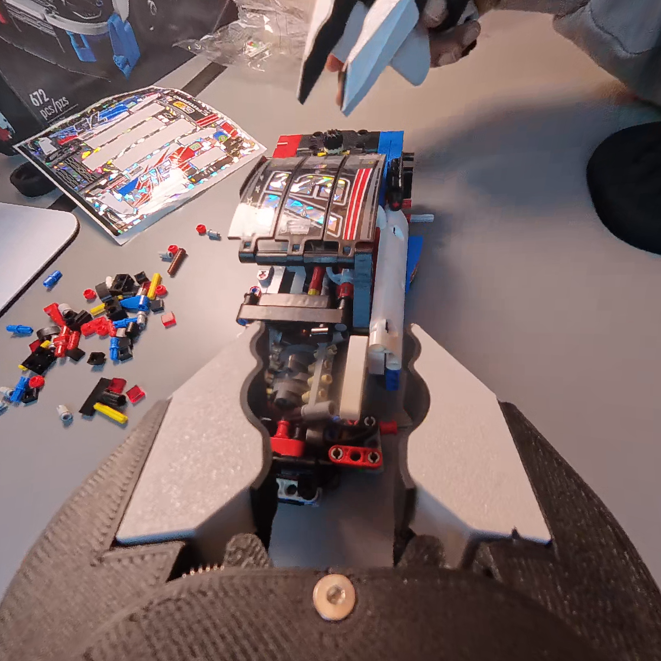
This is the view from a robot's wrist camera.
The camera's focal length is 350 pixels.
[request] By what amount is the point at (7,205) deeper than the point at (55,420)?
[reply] 13.9 centimetres.
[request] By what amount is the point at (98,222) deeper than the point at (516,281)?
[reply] 7.8 centimetres.
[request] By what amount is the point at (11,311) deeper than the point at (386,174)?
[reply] 5.7 centimetres.
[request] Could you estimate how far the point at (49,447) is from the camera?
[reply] 20.0 centimetres.
